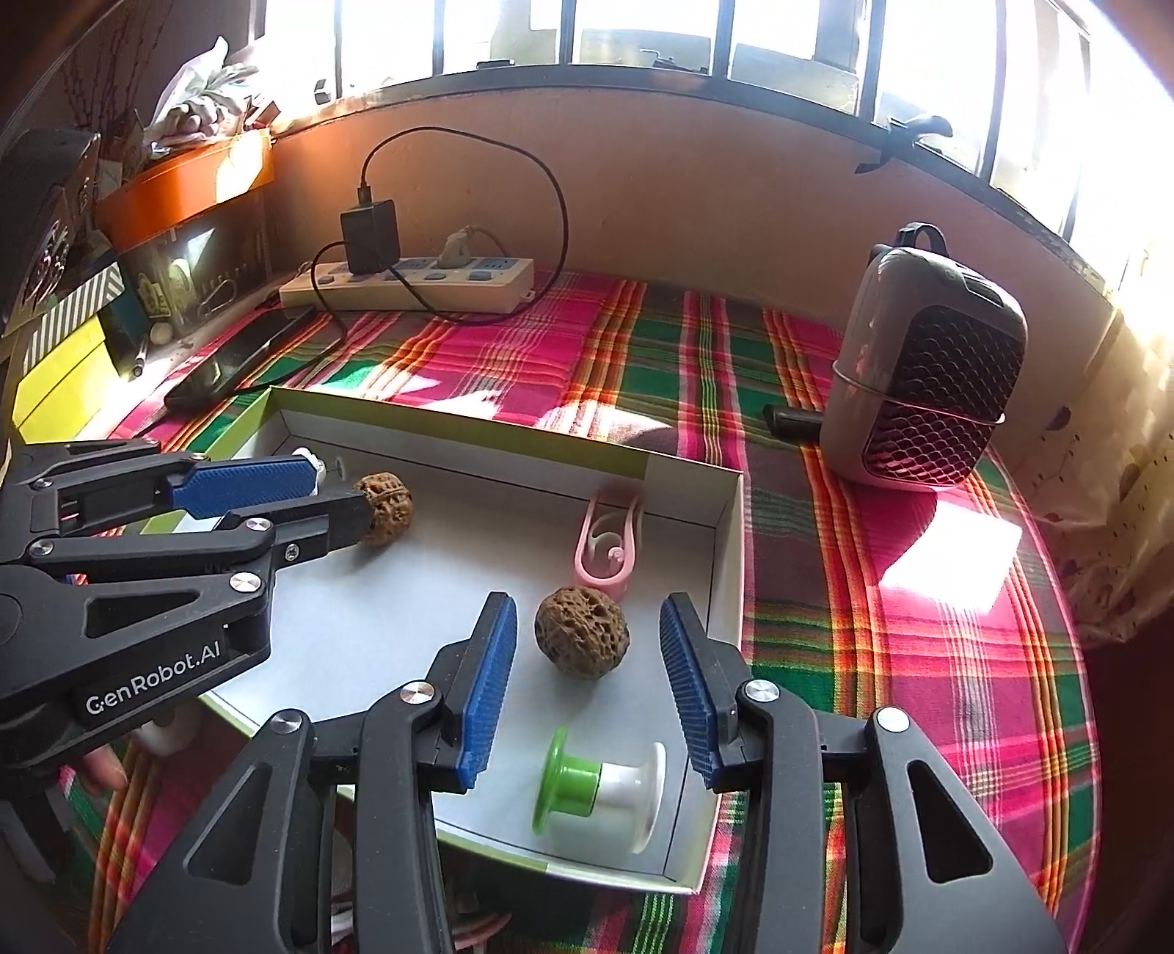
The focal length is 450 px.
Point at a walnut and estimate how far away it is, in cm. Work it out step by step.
Location: (580, 630)
Endpoints: (549, 595), (615, 666)
Span in pixels = √((615 - 549)² + (666 - 595)²) = 97 px
Real span ≈ 3.0 cm
Distance = focal length × real span / span in pixels = 450 × 3.0 / 97 = 13.9 cm
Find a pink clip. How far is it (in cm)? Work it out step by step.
Location: (605, 558)
Endpoints: (579, 539), (635, 551)
Span in pixels = √((635 - 579)² + (551 - 539)²) = 57 px
Real span ≈ 2.1 cm
Distance = focal length × real span / span in pixels = 450 × 2.1 / 57 = 16.6 cm
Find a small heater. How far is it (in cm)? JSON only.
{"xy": [927, 365], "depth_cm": 15.7}
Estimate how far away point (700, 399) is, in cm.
26.8
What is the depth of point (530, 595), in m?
0.166
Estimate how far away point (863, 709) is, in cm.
13.5
